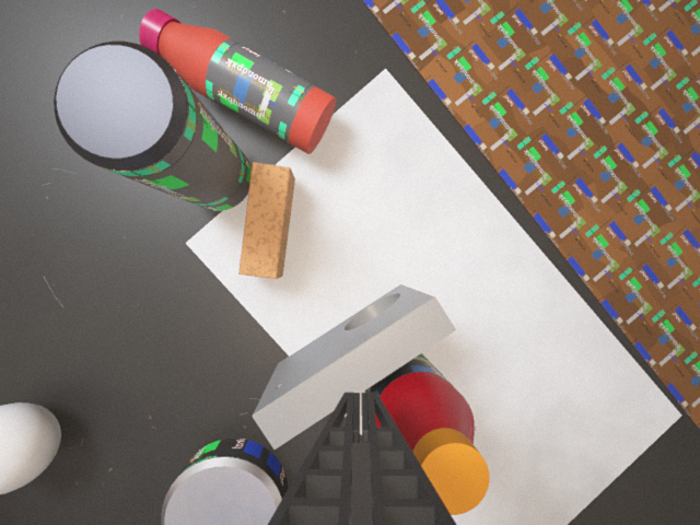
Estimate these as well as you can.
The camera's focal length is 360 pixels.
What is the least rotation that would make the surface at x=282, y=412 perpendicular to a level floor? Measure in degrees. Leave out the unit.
90
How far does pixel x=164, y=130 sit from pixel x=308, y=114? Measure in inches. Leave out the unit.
4.5
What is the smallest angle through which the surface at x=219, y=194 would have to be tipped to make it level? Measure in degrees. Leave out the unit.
90
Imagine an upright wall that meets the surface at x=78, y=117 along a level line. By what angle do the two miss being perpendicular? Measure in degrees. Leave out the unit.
0
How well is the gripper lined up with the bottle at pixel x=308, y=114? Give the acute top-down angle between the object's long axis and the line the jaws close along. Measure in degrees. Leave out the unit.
29
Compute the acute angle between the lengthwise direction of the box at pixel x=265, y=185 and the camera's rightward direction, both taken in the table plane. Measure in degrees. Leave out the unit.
83
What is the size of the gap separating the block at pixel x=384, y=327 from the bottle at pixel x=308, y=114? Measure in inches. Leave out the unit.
4.8
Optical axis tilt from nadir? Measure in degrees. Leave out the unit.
3
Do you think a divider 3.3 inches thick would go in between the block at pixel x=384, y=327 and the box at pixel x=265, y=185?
No
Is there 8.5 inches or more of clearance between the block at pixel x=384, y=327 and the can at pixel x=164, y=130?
No
